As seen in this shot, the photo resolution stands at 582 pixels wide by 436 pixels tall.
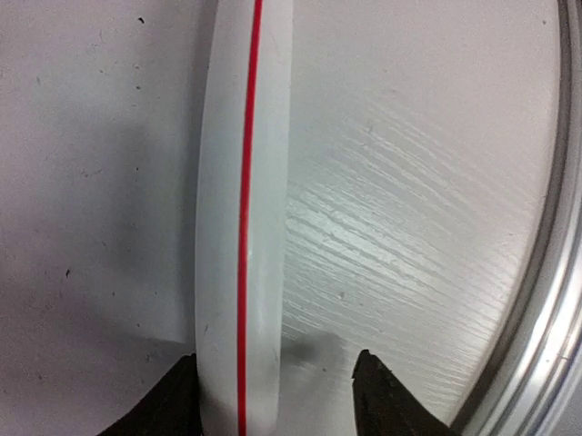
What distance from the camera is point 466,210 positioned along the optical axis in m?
0.12

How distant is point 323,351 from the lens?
10.4 cm

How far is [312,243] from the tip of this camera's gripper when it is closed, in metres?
0.04

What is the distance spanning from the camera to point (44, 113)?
0.292ft

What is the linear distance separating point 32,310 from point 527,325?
218mm

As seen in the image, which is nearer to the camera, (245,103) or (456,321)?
(245,103)

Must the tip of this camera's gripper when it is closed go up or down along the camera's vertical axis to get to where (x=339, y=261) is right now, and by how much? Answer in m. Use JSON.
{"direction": "up", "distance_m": 0.035}

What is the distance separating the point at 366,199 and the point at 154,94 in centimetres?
8.4

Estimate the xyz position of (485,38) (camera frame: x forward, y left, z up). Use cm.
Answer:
(12.1, -10.6, 9.1)

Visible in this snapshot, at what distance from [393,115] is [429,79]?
0.03m

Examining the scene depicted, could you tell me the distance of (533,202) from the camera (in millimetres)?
123

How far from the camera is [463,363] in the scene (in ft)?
0.38

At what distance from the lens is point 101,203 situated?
0.306 ft

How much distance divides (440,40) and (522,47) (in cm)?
7.1

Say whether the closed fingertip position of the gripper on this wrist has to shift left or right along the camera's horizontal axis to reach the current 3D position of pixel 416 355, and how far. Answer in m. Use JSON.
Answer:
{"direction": "right", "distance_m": 0.054}

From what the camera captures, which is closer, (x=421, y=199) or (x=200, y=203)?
(x=200, y=203)

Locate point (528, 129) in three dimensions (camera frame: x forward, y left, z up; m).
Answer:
(0.124, -0.130, 0.044)

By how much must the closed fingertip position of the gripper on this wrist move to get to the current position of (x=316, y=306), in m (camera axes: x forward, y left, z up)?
(0.011, -0.011, 0.019)

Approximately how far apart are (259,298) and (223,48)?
73 mm

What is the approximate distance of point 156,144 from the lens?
9.6 centimetres

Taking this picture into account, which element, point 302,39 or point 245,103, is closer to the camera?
point 245,103

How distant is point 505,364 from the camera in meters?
0.11

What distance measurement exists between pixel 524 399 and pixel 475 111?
0.507 feet

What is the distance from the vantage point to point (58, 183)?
0.09m

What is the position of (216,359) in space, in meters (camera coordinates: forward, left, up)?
(0.076, 0.018, -0.040)
